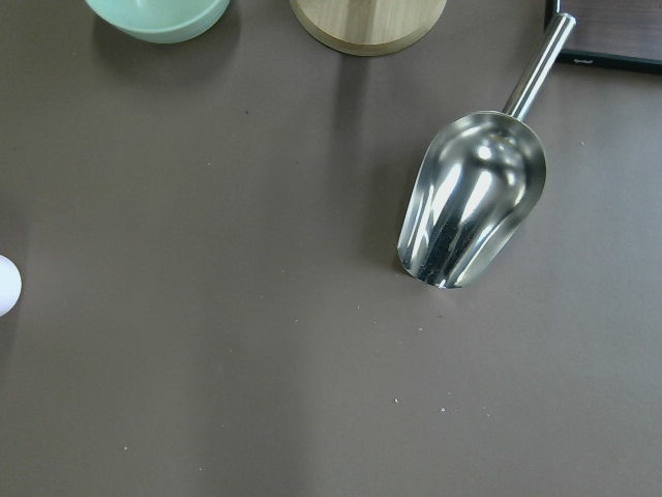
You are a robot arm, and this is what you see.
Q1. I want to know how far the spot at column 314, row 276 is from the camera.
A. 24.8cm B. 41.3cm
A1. B

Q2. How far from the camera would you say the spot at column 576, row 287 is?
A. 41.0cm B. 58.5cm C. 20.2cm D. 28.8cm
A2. A

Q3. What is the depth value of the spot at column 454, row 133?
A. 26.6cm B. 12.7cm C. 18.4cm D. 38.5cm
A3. D

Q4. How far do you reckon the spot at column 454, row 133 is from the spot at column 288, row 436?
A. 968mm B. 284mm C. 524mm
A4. B

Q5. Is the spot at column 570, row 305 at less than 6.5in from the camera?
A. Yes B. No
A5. B

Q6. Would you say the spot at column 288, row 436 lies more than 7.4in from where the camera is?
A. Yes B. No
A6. A

